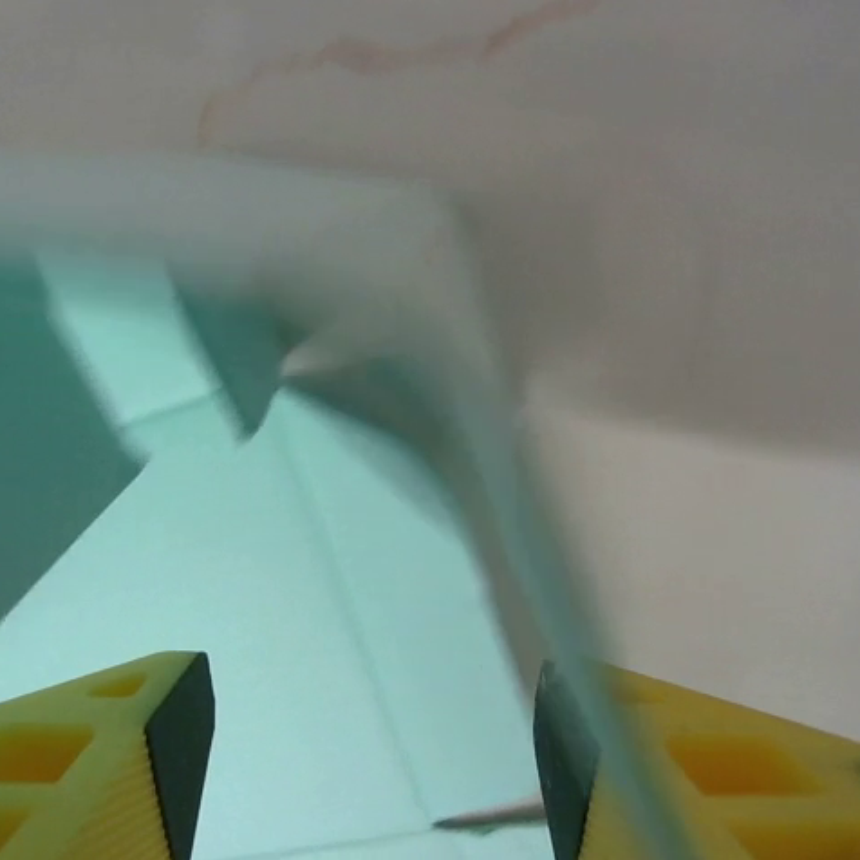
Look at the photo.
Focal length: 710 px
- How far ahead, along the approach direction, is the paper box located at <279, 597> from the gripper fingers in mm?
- approximately 46mm
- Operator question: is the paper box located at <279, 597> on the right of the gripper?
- nope
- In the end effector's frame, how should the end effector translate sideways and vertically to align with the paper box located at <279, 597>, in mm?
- left 19mm, down 23mm
